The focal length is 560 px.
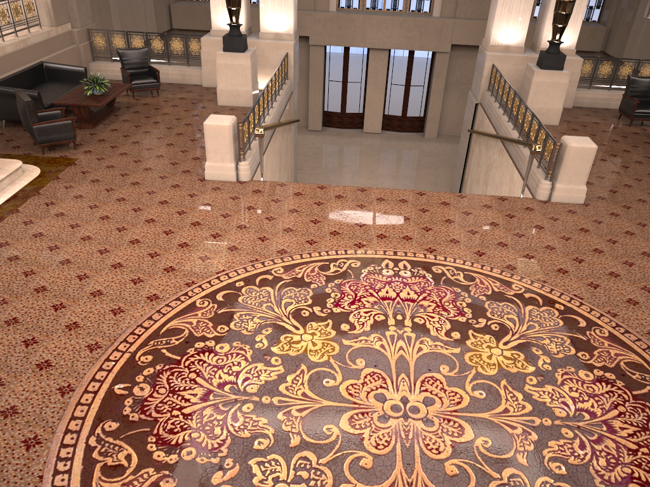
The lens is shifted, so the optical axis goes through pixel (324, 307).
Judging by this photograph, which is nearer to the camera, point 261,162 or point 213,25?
point 261,162

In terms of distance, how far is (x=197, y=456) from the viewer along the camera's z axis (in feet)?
13.0

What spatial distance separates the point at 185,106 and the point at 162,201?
4.42 metres

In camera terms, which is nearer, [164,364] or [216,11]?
[164,364]

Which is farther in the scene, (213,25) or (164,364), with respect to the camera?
(213,25)

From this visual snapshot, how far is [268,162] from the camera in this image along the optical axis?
9.31m

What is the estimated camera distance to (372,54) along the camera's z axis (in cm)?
1786

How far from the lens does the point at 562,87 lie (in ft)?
34.1

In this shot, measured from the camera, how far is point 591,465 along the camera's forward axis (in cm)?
401

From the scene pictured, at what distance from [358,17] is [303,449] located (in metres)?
16.4

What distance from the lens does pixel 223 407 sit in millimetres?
4345

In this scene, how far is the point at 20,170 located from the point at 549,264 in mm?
7102

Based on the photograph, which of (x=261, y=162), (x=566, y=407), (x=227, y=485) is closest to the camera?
(x=227, y=485)

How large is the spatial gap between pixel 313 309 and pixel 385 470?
78.8 inches

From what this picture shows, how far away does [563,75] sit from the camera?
10.3m

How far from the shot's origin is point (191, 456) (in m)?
3.94

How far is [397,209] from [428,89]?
13.1 meters

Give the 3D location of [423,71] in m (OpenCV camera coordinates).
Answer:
(3.22, -7.76, 18.34)

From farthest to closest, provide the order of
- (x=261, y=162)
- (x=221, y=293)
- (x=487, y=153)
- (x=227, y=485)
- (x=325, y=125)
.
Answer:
(x=325, y=125) → (x=487, y=153) → (x=261, y=162) → (x=221, y=293) → (x=227, y=485)

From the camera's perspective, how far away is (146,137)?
9.31 meters

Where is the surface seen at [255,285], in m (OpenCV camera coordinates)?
(-0.72, -0.23, 5.79)

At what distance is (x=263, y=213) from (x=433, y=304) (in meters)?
2.69

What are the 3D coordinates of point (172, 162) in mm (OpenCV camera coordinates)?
(-2307, -2193, 8451)
